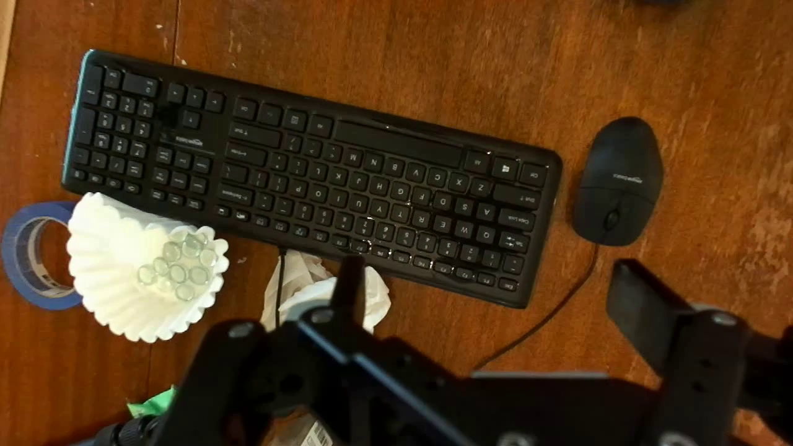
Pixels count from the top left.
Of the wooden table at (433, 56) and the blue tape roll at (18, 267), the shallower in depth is the wooden table.
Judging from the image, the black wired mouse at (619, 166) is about 10.6 cm long.
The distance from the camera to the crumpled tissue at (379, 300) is 41.5 cm.
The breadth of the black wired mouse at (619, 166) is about 6.1 cm.
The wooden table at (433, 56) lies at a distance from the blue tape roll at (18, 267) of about 45.6 cm.
